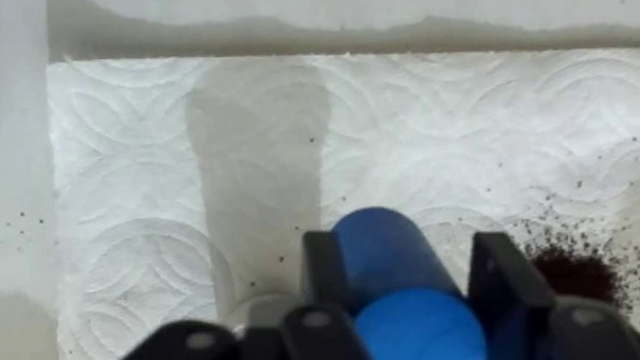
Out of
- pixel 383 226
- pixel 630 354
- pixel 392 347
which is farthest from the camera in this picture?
pixel 383 226

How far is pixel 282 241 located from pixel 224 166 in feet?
0.11

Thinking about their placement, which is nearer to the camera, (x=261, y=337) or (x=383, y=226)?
(x=261, y=337)

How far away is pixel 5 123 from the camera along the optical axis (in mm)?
259

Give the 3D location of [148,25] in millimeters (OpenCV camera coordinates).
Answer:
(-58, -52, 263)

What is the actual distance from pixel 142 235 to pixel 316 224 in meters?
0.06

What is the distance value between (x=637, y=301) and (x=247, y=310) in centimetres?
14.4

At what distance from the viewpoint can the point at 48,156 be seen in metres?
0.26

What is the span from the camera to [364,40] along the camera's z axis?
0.900 feet

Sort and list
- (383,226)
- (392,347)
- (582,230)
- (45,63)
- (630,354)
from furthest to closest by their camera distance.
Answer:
(582,230) > (45,63) > (383,226) > (392,347) > (630,354)

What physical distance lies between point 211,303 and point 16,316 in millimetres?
68

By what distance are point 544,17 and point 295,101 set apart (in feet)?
0.30

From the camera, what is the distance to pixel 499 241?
162 millimetres

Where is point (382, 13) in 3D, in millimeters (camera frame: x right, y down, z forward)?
(21, -57, 274)

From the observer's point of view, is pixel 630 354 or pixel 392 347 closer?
pixel 630 354

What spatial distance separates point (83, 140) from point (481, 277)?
0.15 meters

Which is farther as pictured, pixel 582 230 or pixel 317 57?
pixel 582 230

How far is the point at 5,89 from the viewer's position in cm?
25.8

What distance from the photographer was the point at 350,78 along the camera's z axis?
0.27 meters

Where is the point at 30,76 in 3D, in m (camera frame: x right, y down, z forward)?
(-0.097, -0.035, 0.259)

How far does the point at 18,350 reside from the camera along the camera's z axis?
0.883ft

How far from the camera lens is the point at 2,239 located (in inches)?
10.38

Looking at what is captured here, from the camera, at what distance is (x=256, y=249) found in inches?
10.84
